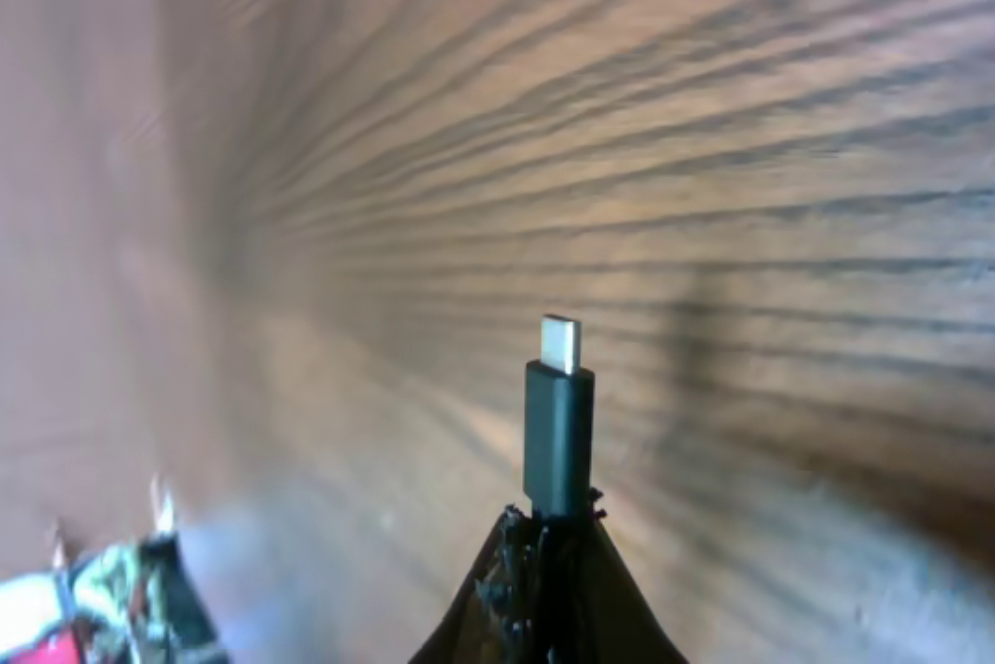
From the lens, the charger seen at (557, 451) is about 3.4 inches away.
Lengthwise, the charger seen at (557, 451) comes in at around 1.1 inches.
